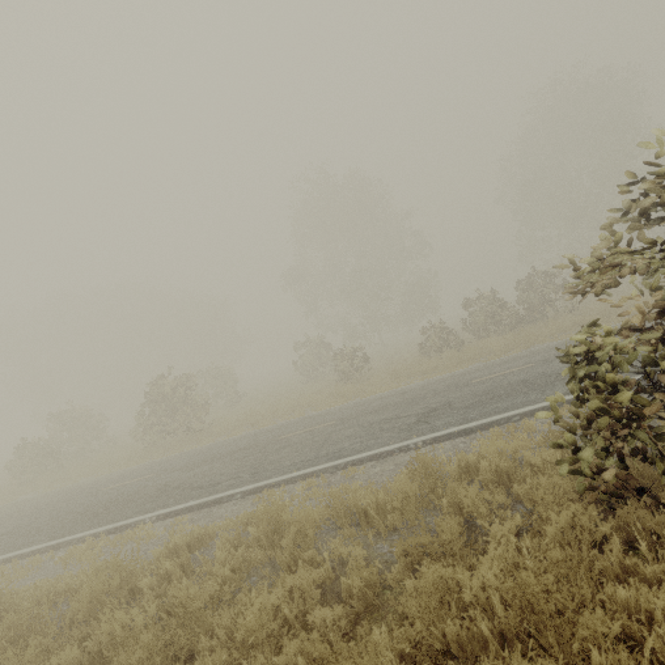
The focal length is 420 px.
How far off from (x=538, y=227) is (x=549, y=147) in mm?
7123

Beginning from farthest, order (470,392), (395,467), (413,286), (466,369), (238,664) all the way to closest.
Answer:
(413,286) → (466,369) → (470,392) → (395,467) → (238,664)

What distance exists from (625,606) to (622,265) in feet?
9.78

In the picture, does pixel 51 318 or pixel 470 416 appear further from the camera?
pixel 51 318

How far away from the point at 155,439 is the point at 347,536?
16.9 metres

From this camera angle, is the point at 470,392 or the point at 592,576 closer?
the point at 592,576

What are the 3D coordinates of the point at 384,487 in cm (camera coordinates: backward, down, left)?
(-674, 254, -84)

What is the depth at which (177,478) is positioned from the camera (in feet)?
36.9

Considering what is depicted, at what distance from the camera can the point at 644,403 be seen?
3675mm

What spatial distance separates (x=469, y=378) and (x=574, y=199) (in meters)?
30.4

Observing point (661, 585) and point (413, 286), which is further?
point (413, 286)

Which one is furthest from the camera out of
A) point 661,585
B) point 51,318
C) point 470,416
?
point 51,318

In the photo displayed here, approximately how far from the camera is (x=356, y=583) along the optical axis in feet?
14.0

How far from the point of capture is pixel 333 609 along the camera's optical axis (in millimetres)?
4144

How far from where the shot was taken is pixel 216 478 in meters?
10.1

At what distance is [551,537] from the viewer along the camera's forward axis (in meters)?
3.93
